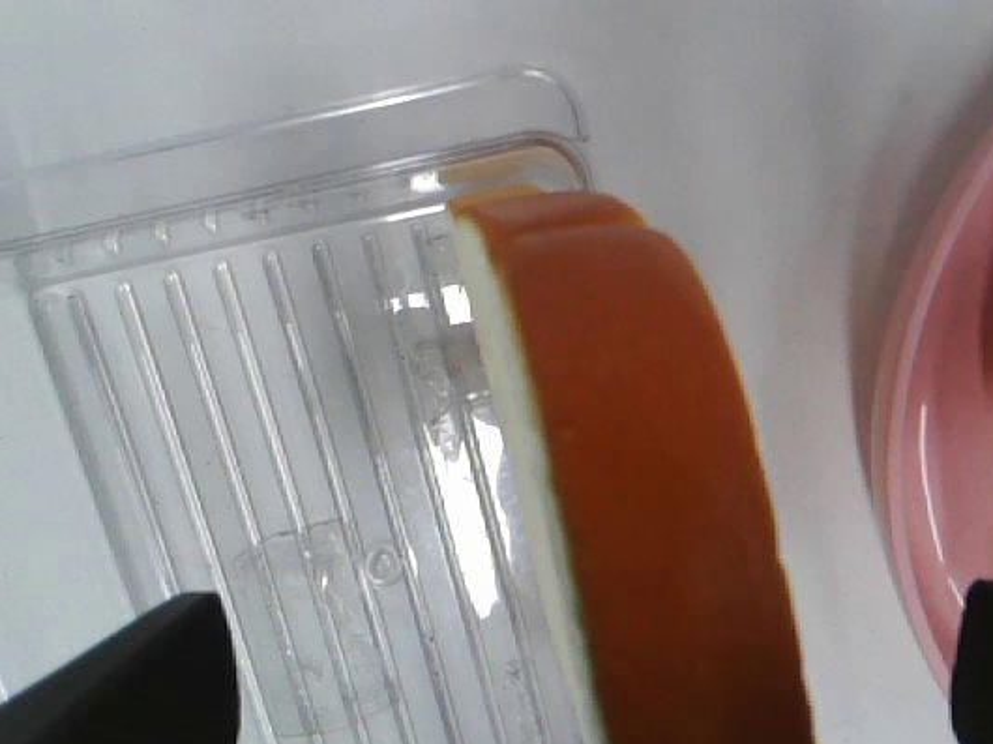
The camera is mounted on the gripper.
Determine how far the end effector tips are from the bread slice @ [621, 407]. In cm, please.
5.0 cm
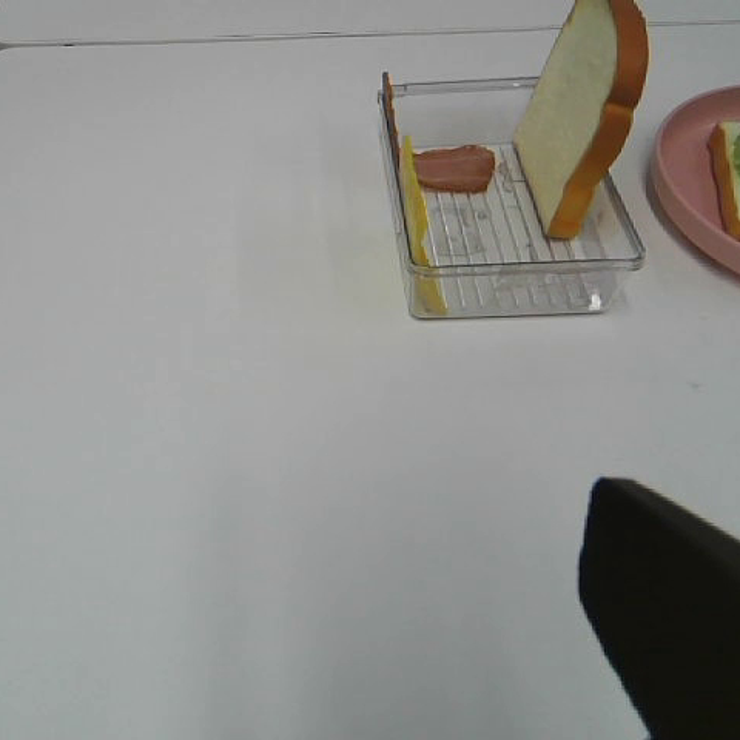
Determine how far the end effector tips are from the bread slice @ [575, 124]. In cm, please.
43.0 cm
